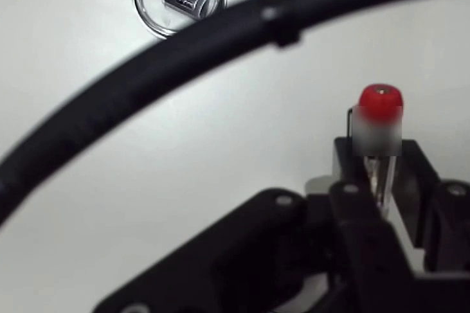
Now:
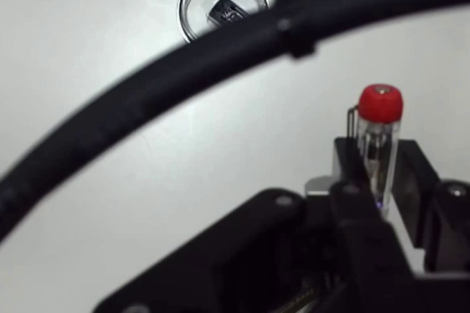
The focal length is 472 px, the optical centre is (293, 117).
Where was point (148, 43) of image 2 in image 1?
[113, 40]
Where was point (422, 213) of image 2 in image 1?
on the gripper
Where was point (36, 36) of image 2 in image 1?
[6, 57]
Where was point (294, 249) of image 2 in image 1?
on the gripper
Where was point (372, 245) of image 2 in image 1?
on the gripper
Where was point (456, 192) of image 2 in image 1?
on the gripper
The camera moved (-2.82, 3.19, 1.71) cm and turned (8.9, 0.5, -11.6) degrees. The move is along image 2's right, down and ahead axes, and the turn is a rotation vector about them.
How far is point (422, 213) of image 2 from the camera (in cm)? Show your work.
Same point in image 1: it moves with the camera, so can't triangulate
Depth: about 13.8 cm
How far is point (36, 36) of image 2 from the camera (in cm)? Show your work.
Same point in image 1: (6, 57)
Lens distortion: small
Corrected for the turn = (6, 57) rotated by (-8.9, -0.5, 11.6) degrees = (16, 74)
Disparity in y = 74 - 36 = 38 px
Pixels from centre = 74 - 117 = -43 px
Depth = (focal length * move down - pixels from centre * move ahead) / disparity = (472 * 3.19 - (-43) * 1.71) / 38 = (1505.68 - (-73.53)) / 38 = 1579.21 / 38 = 41.6 cm
